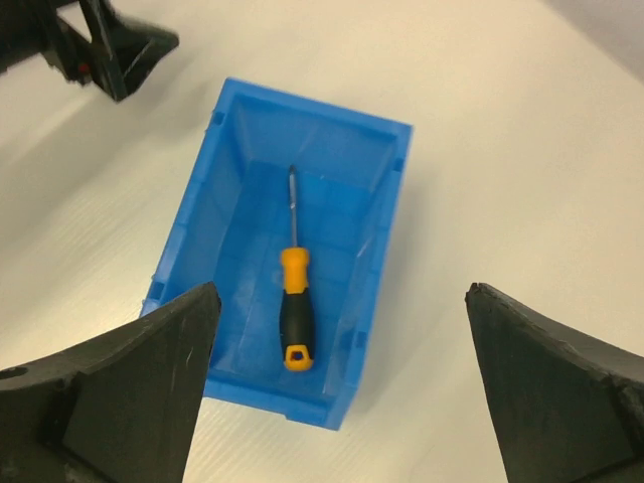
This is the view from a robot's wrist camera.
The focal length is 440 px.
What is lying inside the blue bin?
A screwdriver with an orange and black handle is lying inside the blue bin.

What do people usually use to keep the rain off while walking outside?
An umbrella

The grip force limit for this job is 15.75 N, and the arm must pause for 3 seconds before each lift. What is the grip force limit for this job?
The grip force limit for this job is 15.75 N.

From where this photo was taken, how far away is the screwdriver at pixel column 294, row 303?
about 15.2 inches

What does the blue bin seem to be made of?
The blue bin seems to be made of plastic.

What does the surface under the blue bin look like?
It is a plain, smooth, off-white surface like a tabletop.

